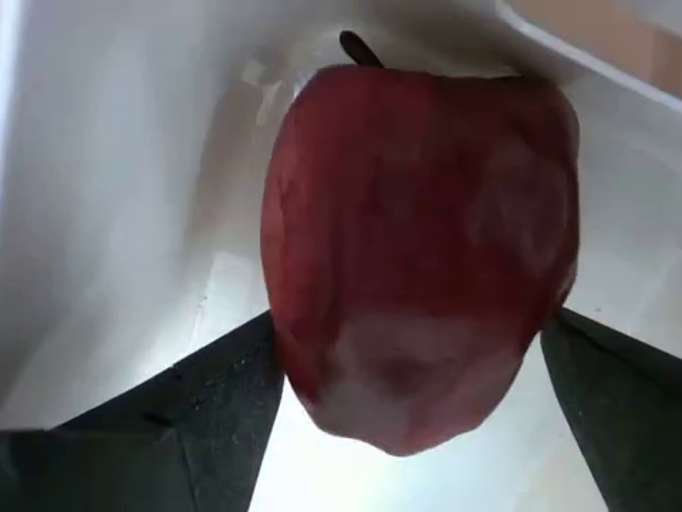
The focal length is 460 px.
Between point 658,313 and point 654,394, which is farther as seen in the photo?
point 658,313

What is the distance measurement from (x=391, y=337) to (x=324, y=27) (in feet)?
0.266

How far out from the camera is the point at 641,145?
12.8 cm

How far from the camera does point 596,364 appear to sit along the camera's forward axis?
80mm

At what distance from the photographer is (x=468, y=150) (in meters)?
0.081

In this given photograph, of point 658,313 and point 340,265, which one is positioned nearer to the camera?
point 340,265

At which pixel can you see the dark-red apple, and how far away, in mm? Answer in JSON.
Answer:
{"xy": [419, 256], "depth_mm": 83}

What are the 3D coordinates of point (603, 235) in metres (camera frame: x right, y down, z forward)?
(0.081, -0.006, 0.135)

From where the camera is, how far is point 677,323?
147 mm

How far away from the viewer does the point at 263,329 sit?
0.313 feet

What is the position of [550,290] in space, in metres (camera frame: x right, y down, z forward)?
(0.041, 0.007, 0.088)

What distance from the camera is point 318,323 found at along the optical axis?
0.086 metres

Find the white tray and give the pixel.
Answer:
(117,169)

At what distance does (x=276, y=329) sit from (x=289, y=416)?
71 millimetres

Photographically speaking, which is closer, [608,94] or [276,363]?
[276,363]

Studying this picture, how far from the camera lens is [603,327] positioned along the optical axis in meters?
0.087

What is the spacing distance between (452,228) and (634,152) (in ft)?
0.278

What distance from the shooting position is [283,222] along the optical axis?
0.284 ft

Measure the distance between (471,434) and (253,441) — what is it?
0.308ft
